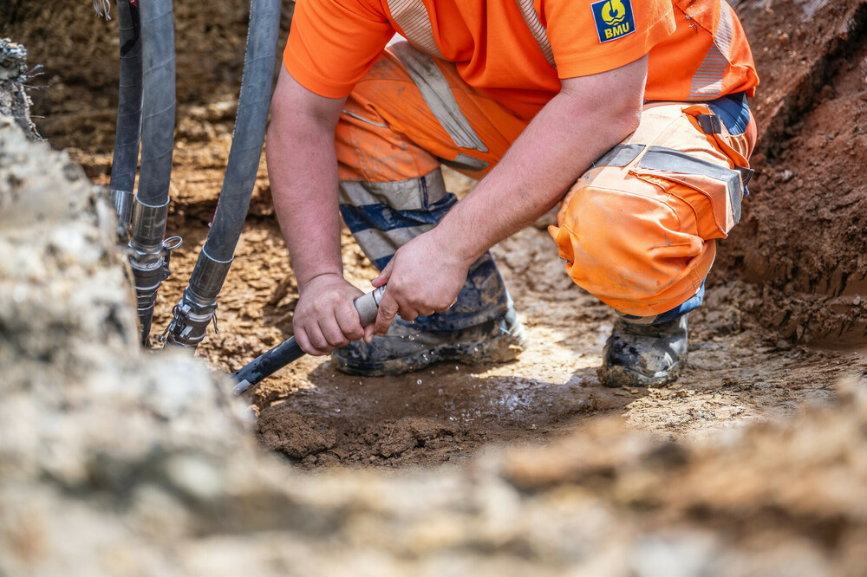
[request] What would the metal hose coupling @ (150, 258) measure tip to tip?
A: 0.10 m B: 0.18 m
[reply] B
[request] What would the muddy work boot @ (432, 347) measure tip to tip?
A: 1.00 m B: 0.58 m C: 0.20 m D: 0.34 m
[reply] D
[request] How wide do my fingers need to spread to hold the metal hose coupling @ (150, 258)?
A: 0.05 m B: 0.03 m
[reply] A
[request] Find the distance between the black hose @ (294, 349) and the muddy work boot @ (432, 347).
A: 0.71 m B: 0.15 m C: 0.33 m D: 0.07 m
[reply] C
